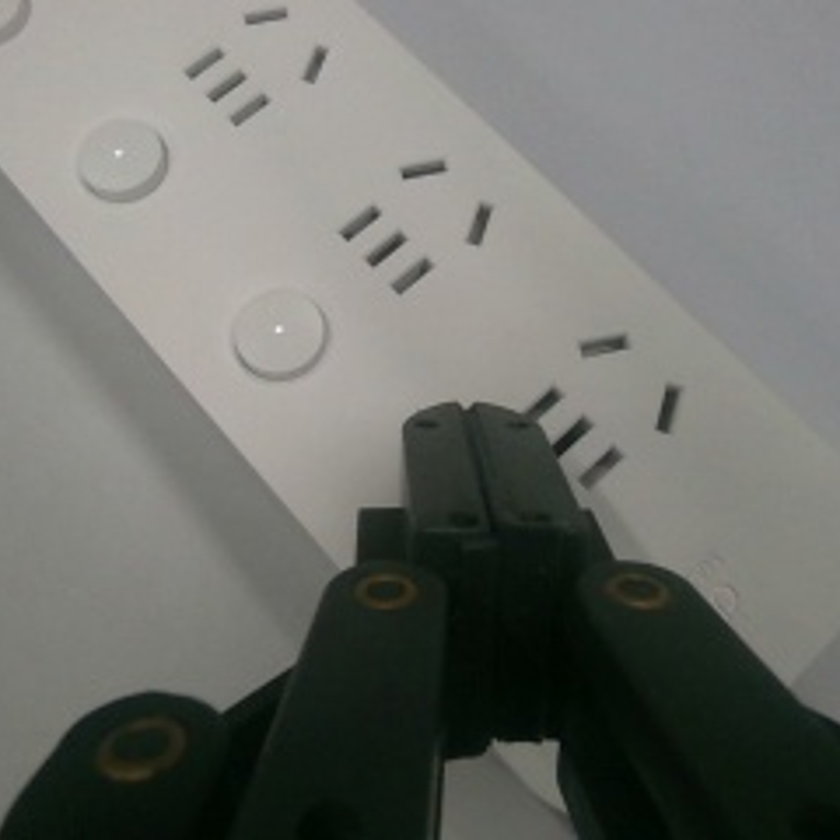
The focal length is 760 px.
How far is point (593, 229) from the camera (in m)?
0.123
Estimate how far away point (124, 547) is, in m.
0.144
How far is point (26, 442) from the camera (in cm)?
15.0
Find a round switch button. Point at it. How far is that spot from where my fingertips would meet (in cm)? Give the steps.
Where the fingertips would meet: pixel (443, 478), depth ~ 11.2 cm
Round switch button: pixel (278, 330), depth ~ 12.0 cm
Ahead = object depth - fingertip depth = 12.0 - 11.2 = 0.8 cm
Right of the fingertips ~ -2.5 cm
Down from the fingertips ~ -2.3 cm
Straight-line distance = sqrt(ahead**2 + right**2 + down**2) = sqrt(0.8**2 + (-2.5)**2 + (-2.3)**2) = 3.5 cm
